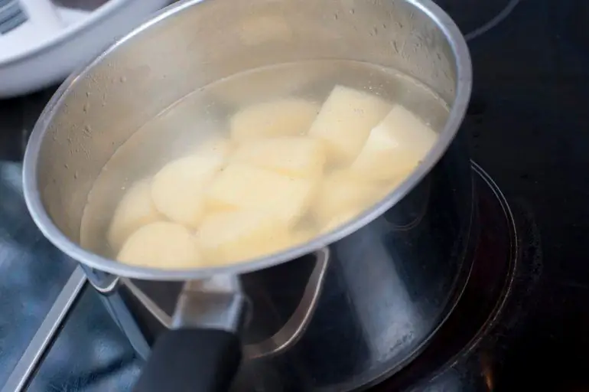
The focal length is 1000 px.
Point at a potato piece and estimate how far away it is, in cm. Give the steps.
Pixel: (261, 192)
Endpoints: (210, 184), (310, 199)
Size in pixels = √((310 − 210)² + (199 − 184)²) = 101 px
Real size ≈ 4.2 cm
Distance = focal length × real size ÷ size in pixels = 1000 × 4.2 ÷ 101 = 41.6 cm
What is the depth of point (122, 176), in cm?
46.9
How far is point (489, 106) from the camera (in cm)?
46.3
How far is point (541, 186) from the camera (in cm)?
42.7
